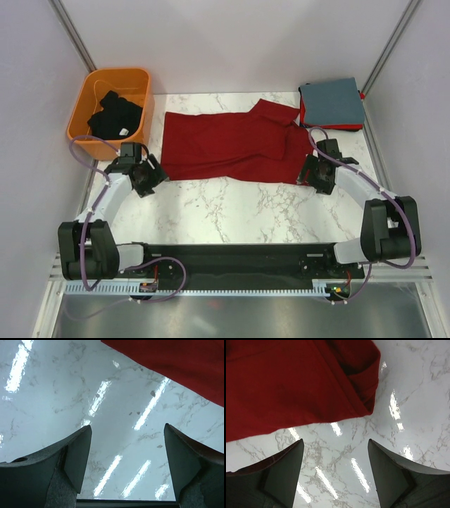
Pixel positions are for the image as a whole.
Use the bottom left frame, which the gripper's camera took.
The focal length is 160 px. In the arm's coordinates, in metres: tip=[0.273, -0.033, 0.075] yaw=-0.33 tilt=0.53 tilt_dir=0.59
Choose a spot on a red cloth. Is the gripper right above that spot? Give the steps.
Red cloth: pixel (193, 349)
Going straight down, the gripper lands at: (110, 401)
Gap right in the image ≈ 0.110 m
Gap up in the image ≈ 0.057 m
Image right, in the arm's axes = (cos(yaw), sin(yaw)) = (cos(-0.33), sin(-0.33)) = (0.946, -0.324)
Image up, in the arm's axes = (-sin(yaw), cos(yaw)) = (0.324, 0.946)
Move = gap right × image right + gap up × image up = 0.110 × (0.946, -0.324) + 0.057 × (0.324, 0.946) = (0.123, 0.018) m
Goal = tip + move = (0.273, -0.033) + (0.123, 0.018) = (0.396, -0.015) m
Length of the move = √(0.123² + 0.018²) = 0.124 m
Lined up (within 0.02 m)? 0.124 ≥ 0.02, so no
